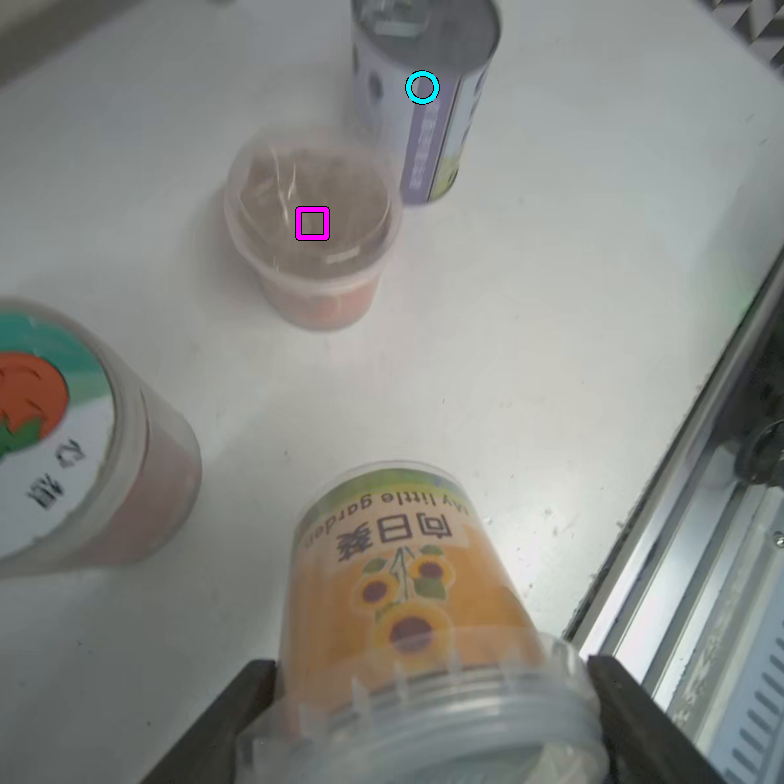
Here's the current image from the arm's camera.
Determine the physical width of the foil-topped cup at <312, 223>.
7.9 centimeters.
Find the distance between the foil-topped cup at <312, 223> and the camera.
20.2 centimeters.
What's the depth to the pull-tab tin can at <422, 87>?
21.5 centimeters.
